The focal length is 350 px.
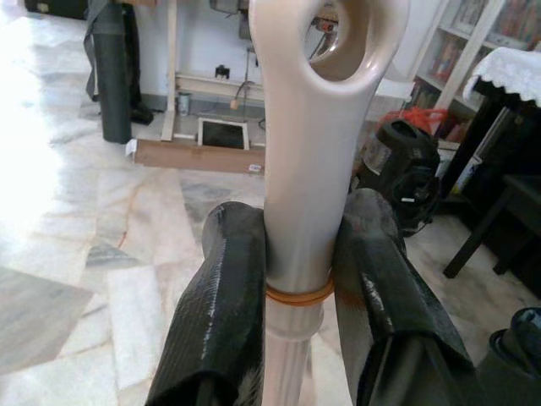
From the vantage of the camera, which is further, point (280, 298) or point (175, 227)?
point (175, 227)

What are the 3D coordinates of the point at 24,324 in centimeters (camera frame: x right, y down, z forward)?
(-61.8, 30.4, 85.2)

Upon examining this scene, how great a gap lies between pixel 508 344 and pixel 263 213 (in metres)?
1.01

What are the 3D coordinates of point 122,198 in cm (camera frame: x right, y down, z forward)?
(-56.4, -1.3, 128.4)

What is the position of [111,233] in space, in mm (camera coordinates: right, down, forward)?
(-537, 106, 1137)

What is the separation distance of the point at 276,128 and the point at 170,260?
109.4 centimetres

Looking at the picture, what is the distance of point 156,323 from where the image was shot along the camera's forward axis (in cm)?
92.1

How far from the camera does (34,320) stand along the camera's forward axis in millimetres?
866

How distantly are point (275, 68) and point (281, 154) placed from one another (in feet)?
0.06

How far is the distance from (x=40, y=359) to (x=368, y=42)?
1006mm

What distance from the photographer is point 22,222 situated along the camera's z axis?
109.9 centimetres

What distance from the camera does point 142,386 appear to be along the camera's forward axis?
0.80 m

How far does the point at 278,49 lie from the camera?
6.2 cm

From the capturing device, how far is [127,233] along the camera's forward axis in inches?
45.33

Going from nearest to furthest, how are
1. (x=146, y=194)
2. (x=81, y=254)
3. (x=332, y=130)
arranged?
(x=332, y=130) → (x=81, y=254) → (x=146, y=194)

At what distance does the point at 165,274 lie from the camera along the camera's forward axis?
105.1 cm

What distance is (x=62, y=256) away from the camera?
1025 mm

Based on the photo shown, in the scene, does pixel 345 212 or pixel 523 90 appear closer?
pixel 345 212

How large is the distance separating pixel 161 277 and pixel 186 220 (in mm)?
276

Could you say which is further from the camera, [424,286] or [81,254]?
[81,254]

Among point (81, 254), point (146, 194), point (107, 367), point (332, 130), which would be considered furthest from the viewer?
point (146, 194)

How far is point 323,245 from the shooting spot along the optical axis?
3.47 inches

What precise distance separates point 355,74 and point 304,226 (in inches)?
1.40
